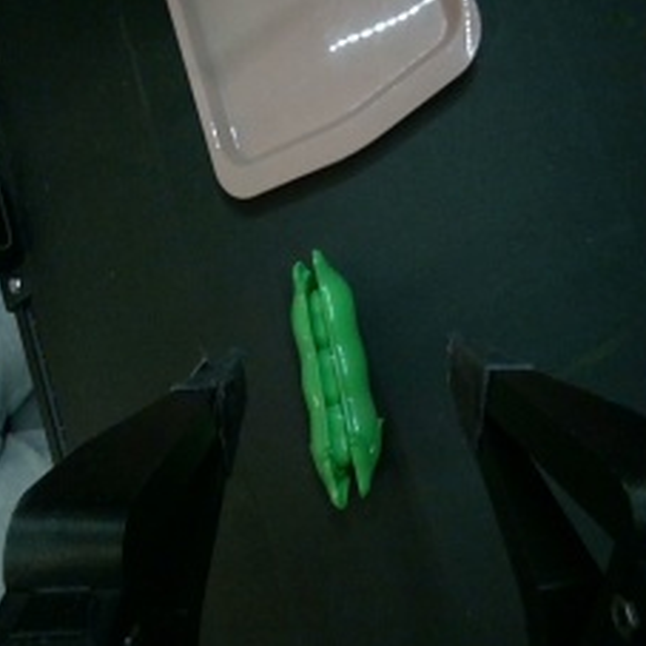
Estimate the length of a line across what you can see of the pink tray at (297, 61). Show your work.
Real size: about 15.6 cm
Edges: (191, 77), (471, 0)
Apparent size = sqrt((471 - 191)^2 + (77 - 0)^2) = 290 px
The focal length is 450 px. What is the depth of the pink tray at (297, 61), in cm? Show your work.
Distance = focal length * real size / apparent size = 450 * 15.6 / 290 = 24.2 cm
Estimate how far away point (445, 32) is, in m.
0.231
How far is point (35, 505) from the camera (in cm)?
7.2
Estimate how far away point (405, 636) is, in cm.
22.5
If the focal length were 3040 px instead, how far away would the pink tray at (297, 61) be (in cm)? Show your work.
Distance = focal length * real size / apparent size = 3040 * 15.6 / 290 = 163.5 cm
